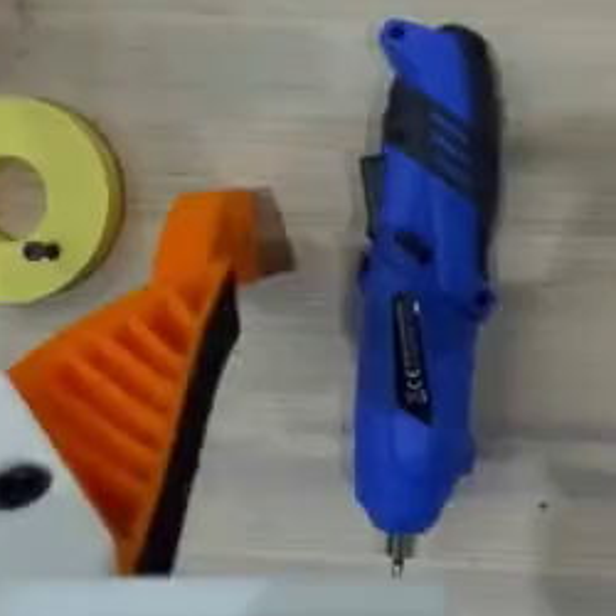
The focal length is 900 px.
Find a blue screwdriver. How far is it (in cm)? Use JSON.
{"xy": [429, 301], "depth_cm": 34.7}
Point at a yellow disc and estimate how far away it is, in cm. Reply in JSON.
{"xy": [1, 129], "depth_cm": 37.9}
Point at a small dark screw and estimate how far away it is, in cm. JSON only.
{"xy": [40, 250], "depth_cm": 36.9}
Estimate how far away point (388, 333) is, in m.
0.349
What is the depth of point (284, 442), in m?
0.393
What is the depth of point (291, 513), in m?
0.394
